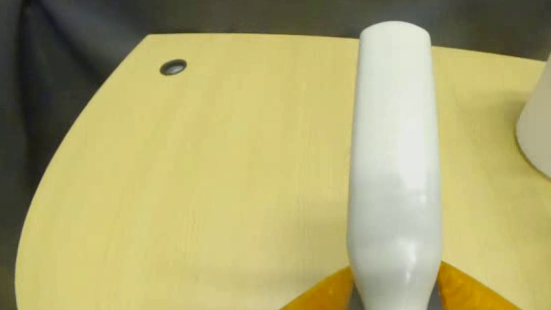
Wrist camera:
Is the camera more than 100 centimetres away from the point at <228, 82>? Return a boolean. false
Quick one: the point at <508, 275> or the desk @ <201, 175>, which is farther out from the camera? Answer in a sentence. It's the desk @ <201, 175>.
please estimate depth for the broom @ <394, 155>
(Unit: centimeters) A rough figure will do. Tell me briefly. Roughly 11 centimetres.
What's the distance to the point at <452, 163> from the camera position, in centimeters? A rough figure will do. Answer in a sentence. That's 35 centimetres.
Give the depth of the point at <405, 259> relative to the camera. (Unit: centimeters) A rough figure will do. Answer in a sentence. The depth is 10 centimetres.
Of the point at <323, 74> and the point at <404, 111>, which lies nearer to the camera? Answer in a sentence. The point at <404, 111> is nearer the lens.
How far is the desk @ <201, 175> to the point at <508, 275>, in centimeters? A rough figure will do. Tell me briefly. Approximately 35 centimetres.
